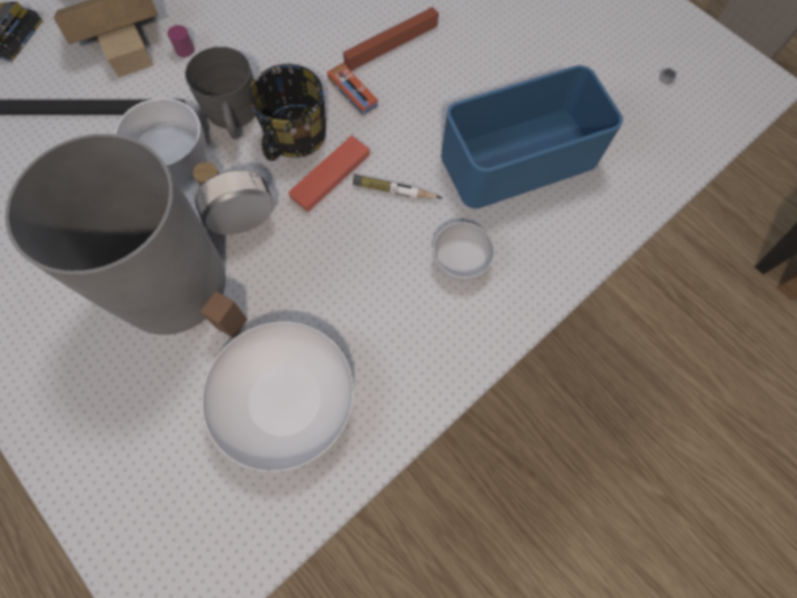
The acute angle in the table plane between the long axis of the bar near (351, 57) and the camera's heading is 53 degrees.
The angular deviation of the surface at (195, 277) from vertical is 2 degrees.
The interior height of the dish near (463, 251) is 1.0 inches.
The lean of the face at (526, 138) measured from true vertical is 90 degrees.
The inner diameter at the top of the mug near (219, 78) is 3.1 inches.
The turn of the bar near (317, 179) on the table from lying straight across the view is 49 degrees.
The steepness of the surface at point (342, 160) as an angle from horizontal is 1 degree.
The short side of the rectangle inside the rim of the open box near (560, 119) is 3.7 inches.
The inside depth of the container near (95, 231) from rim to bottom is 7.1 inches.
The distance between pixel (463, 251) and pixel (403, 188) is 4.4 inches.
